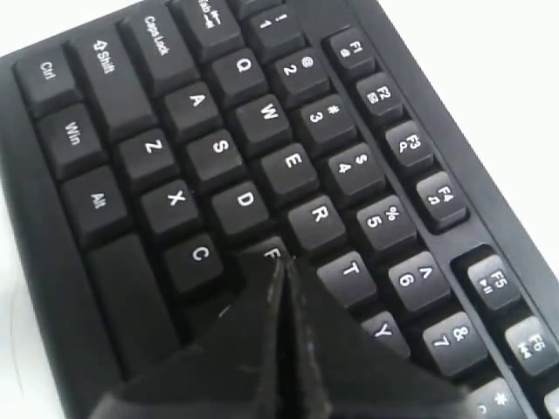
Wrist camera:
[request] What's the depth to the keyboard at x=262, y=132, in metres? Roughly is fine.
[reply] The depth is 0.14 metres.
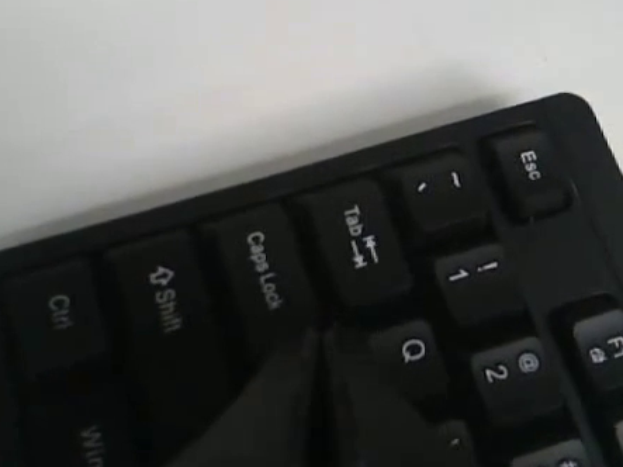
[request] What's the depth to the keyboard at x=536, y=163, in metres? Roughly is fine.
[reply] The depth is 0.14 metres.
